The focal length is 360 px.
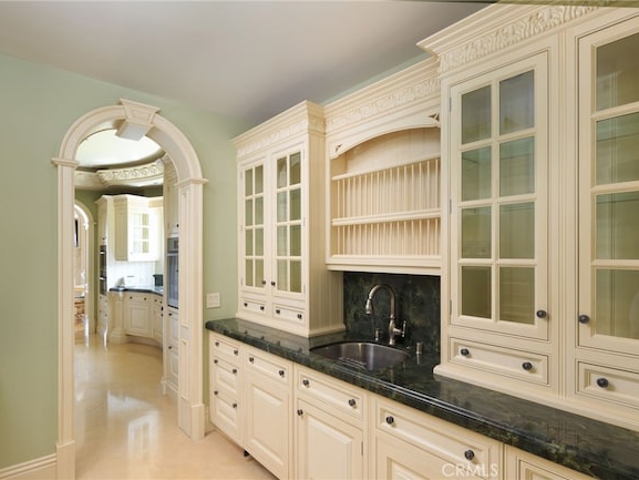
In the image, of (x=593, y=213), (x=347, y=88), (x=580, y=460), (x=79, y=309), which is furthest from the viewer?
(x=79, y=309)

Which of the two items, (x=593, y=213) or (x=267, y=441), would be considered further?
(x=267, y=441)

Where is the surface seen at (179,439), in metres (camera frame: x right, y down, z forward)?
(-1.12, 1.60, 2.90)

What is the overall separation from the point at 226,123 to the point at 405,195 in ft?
6.04

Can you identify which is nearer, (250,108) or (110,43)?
(110,43)

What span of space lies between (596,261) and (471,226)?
465mm

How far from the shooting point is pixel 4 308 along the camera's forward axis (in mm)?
2241

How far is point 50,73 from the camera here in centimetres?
240

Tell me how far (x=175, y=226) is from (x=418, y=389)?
3183mm

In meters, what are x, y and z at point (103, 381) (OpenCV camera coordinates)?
(-2.50, 1.64, 4.19)

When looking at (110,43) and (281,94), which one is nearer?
(110,43)

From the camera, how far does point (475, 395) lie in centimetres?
143

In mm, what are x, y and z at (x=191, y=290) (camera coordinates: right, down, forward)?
(-1048, 415, 2956)

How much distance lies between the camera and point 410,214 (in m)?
2.08

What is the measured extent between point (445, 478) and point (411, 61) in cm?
225

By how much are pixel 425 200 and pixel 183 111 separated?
2.11 m

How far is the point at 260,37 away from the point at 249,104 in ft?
3.28

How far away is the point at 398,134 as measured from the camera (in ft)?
7.56

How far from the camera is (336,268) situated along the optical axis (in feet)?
8.25

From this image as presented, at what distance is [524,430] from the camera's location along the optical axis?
1160mm

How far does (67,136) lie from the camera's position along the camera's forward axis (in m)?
2.44

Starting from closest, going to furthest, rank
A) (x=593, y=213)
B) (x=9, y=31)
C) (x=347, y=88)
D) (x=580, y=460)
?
(x=580, y=460)
(x=593, y=213)
(x=9, y=31)
(x=347, y=88)

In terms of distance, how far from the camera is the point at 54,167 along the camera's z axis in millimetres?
2405
